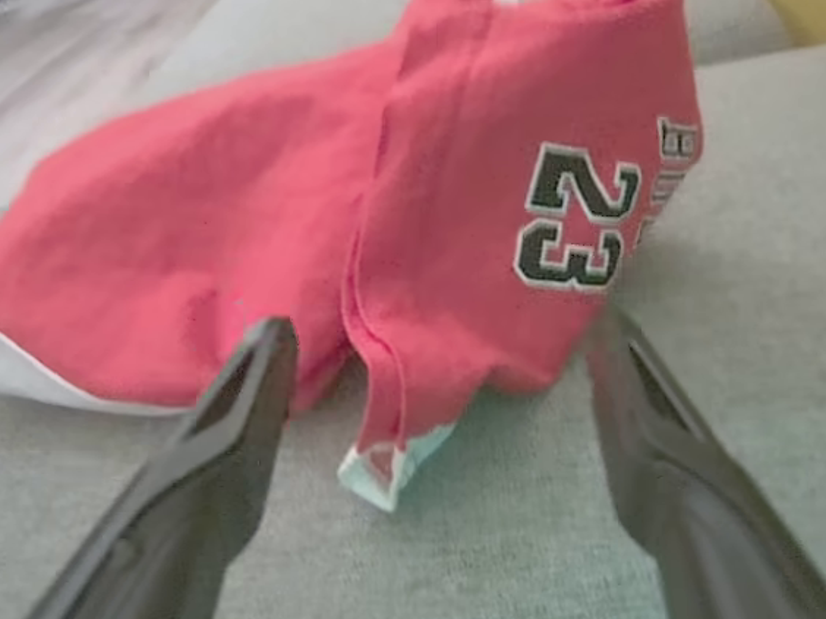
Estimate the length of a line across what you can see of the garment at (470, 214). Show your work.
Actual size ≈ 18.9 cm
Edges: (60, 403), (696, 110)
Apparent size = √((696 − 60)² + (403 − 110)²) = 700 px
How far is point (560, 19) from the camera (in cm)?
16.9
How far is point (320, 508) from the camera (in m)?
0.18
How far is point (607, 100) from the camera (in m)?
0.18
